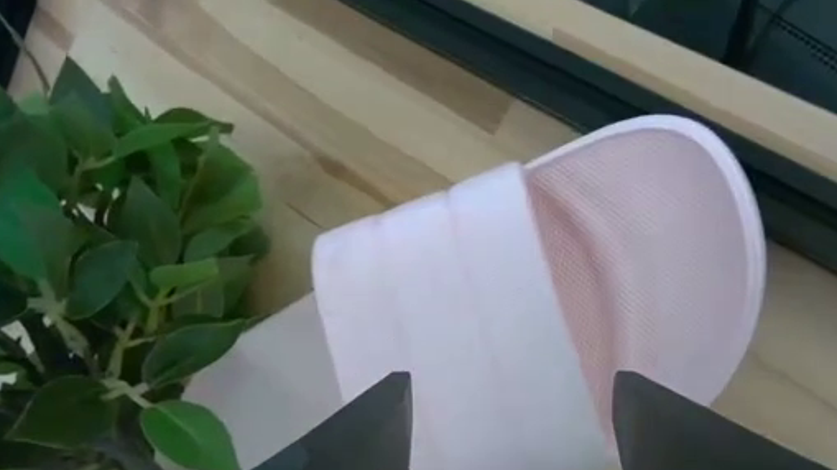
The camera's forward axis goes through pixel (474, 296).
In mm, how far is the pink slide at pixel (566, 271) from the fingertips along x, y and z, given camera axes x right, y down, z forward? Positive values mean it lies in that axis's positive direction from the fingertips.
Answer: (17, -26, 43)
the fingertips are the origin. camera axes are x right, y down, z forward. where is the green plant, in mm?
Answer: (-123, -50, 81)
